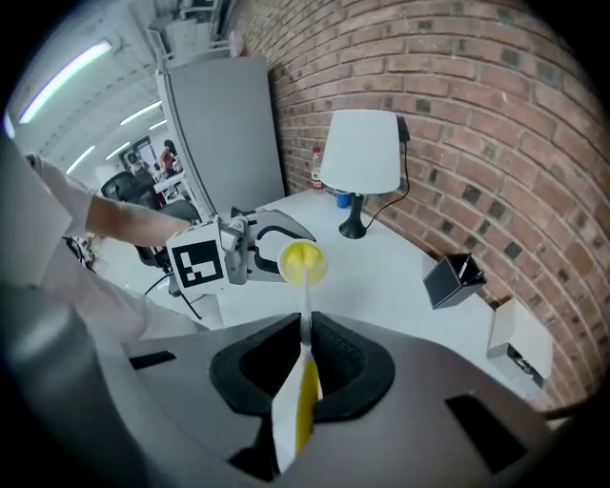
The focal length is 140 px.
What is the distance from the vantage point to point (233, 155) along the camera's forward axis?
677 mm

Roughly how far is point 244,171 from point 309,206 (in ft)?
1.586

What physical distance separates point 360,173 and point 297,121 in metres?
0.623

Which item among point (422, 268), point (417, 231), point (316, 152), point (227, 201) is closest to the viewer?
point (422, 268)

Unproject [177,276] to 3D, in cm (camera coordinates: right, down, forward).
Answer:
(-15.0, 3.9, 13.0)

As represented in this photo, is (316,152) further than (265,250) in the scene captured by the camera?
Yes

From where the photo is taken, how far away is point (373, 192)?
11.27 inches

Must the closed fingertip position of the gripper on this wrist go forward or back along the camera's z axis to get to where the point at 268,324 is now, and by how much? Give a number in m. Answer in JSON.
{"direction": "back", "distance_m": 0.024}

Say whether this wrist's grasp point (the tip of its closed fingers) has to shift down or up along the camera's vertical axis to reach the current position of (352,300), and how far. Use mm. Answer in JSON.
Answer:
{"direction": "down", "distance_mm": 85}

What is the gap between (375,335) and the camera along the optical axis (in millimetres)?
66

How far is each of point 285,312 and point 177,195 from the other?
403.6 centimetres

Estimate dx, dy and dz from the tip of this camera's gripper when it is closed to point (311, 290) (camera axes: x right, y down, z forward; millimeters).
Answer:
(15, 66, 247)

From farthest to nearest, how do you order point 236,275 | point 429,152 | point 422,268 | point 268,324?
1. point 422,268
2. point 429,152
3. point 236,275
4. point 268,324

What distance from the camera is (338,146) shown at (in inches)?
10.76

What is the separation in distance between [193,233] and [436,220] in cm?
54.9

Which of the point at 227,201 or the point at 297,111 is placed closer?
the point at 297,111

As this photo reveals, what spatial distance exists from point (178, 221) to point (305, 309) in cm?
27.4

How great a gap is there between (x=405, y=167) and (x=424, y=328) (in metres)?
0.399

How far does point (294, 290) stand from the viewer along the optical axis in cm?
35.6

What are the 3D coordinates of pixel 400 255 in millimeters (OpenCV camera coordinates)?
(287, 40, 401)

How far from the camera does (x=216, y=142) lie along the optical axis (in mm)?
588

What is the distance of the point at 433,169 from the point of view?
0.286 metres

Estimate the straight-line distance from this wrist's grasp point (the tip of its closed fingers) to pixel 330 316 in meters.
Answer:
0.026

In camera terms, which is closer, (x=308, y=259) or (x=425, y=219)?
(x=308, y=259)

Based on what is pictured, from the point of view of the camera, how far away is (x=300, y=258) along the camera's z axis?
0.714ft

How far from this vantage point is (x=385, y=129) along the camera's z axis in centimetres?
22.0

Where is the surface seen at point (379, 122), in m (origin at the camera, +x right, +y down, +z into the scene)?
(0.138, -0.232, 0.213)
